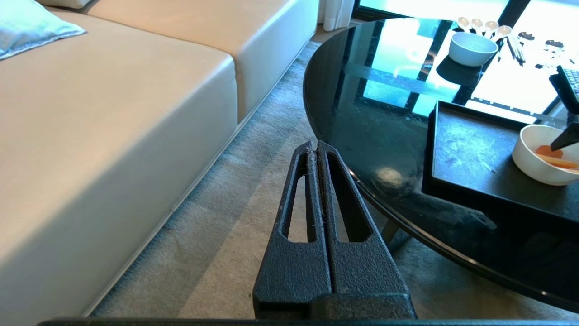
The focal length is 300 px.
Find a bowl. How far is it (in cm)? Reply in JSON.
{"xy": [473, 49], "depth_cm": 83.0}
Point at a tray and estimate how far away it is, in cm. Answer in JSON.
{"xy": [475, 178], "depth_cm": 50.3}
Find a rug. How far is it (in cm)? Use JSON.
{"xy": [187, 280], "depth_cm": 80.2}
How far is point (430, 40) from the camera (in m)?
0.902
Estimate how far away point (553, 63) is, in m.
0.830
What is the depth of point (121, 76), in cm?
68.5
